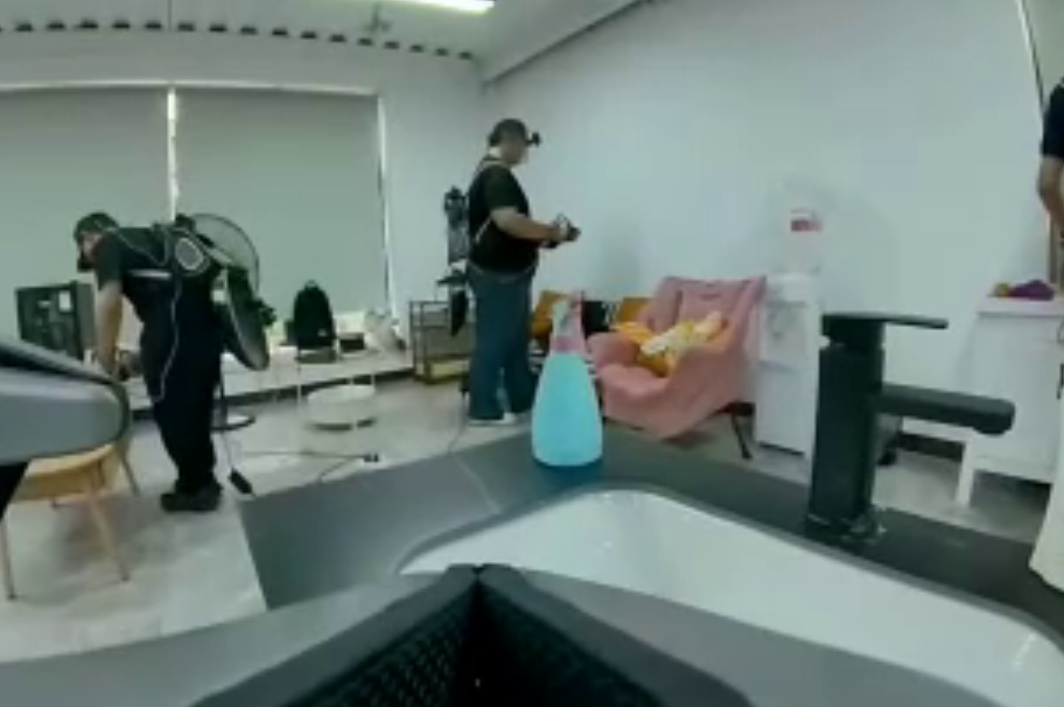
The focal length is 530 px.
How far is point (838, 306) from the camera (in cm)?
239.1
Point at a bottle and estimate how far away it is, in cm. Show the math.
Pixel: (565, 414)
Edges: (567, 299), (567, 463)
Size in pixels = 463 − 299 = 164 px
Physical size ≈ 19.1 cm
Distance = focal length × physical size ÷ size in pixels = 530 × 19.1 ÷ 164 = 61.7 cm
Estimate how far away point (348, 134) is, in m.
4.292
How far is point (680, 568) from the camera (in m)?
0.442
